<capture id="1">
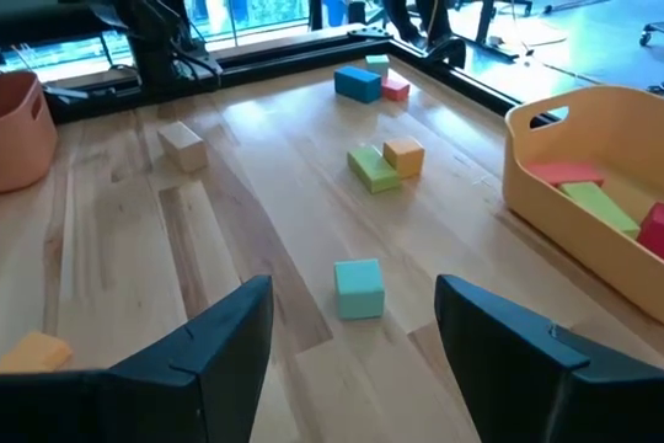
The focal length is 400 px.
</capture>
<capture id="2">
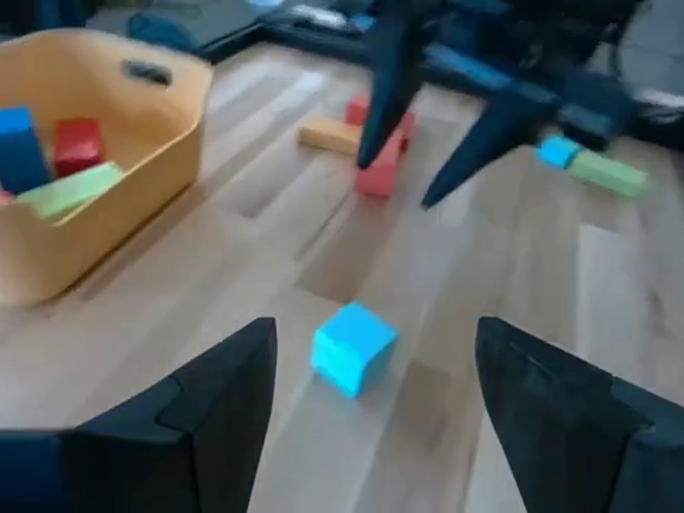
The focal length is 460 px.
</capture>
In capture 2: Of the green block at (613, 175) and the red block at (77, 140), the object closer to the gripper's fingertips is the red block.
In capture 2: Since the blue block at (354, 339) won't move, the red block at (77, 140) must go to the right in the image to meet it.
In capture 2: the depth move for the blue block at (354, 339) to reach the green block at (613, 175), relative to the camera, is farther
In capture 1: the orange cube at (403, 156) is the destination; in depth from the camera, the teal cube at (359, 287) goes farther
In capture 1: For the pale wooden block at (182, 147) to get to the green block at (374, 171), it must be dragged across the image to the right.
